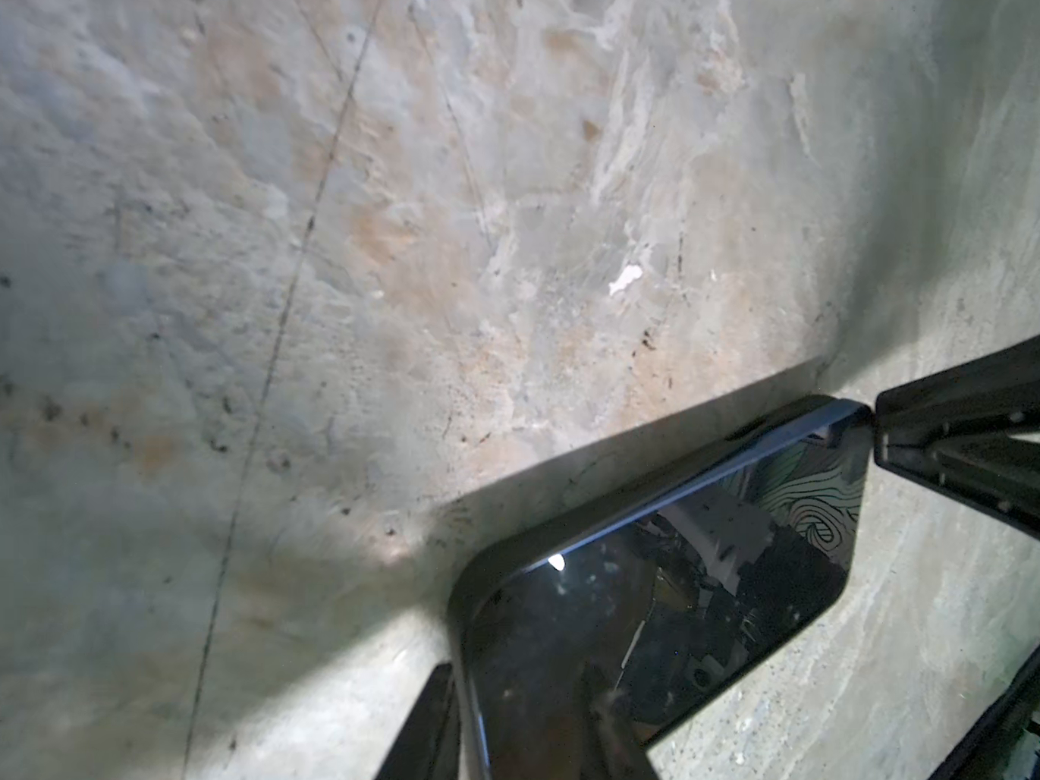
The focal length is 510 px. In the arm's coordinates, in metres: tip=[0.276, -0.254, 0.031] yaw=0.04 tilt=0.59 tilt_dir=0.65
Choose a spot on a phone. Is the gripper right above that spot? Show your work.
Phone: pixel (655, 621)
Where the gripper would land: (476, 652)
Offset right in the picture ≈ 0.048 m
Offset up in the picture ≈ -0.006 m (measured parallel to the ground, though from here the point appears above the landing spot)
Picture right, in the arm's axes = (cos(yaw), sin(yaw)) = (cos(0.04), sin(0.04)) = (0.999, 0.040)
Picture up, in the arm's axes = (-sin(yaw), cos(yaw)) = (-0.040, 0.999)
Move = offset right × picture right + offset up × picture up = 0.048 × (0.999, 0.040) + (-0.006) × (-0.040, 0.999) = (0.048, -0.004) m
Target = tip + move = (0.276, -0.254) + (0.048, -0.004) = (0.324, -0.258) m
Length of the move = √(0.048² + (-0.004)²) = 0.048 m
Lined up (within 0.02 m)? 0.048 ≥ 0.02, so no
